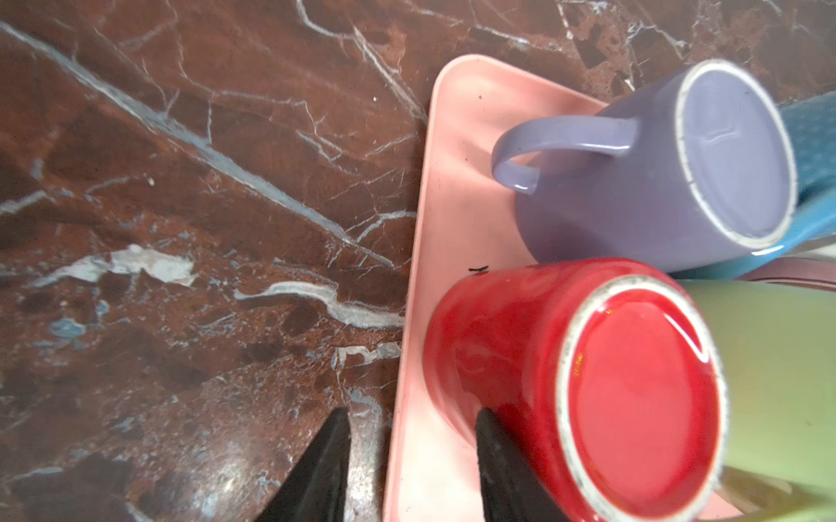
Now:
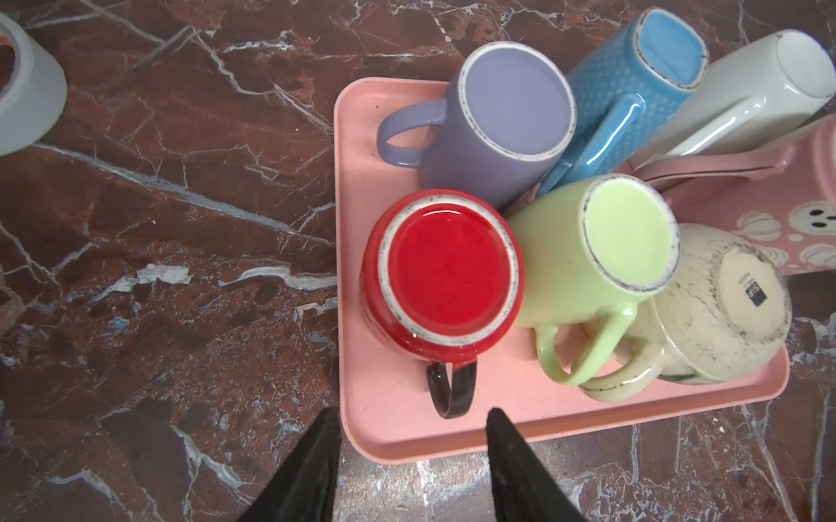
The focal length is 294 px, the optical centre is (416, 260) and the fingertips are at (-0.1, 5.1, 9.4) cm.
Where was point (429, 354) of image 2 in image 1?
out of view
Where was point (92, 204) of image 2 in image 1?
[56, 132]
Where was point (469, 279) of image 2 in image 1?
[668, 429]
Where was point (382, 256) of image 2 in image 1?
[563, 369]
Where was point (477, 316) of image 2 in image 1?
[674, 489]
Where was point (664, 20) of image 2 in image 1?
out of view
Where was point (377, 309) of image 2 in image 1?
[546, 458]
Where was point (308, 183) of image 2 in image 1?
[379, 177]
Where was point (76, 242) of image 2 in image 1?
[18, 185]
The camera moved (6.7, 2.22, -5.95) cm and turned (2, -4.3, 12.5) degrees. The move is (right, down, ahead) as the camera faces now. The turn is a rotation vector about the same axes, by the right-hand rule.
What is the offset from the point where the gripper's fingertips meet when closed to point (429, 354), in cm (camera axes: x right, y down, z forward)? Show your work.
Match in image 1: out of view, so can't triangulate
Depth by eye: about 13.5 cm
Right of the camera: about 0.6 cm
Down from the camera: about 4.0 cm
Offset = (right, down, depth) - fingertips = (0.6, 4.0, 13.5) - (-0.1, 5.1, 9.4) = (0.7, -1.1, 4.1) cm
Between the fingers? no
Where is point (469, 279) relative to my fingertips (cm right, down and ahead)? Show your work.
Match in image 1: (668, 429)
Lens distortion: small
Corrected for the turn = (668, 429) rotated by (-2, 4.3, -12.5) degrees = (750, 389)
Disparity in x = 750 - 469 = 281 px
Pixels from centre = 750 - 416 = 334 px
Depth = (focal length * move right - pixels from centre * move ahead) / disparity = (294 * 6.7 - 334 * (-5.95)) / 281 = (1969.8 - (-1987.3)) / 281 = 3957.1 / 281 = 14.1 cm
Right of the camera = (x - centre x) * depth / focal length = (469 - 416) * 14.1 / 294 = 2.5 cm
Down from the camera = (y - centre y) * depth / focal length = (279 - 260) * 14.1 / 294 = 0.9 cm
Offset = (right, down, depth) - fingertips = (2.5, 0.9, 14.1) - (-0.1, 5.1, 9.4) = (2.6, -4.2, 4.7) cm
Between the fingers? no
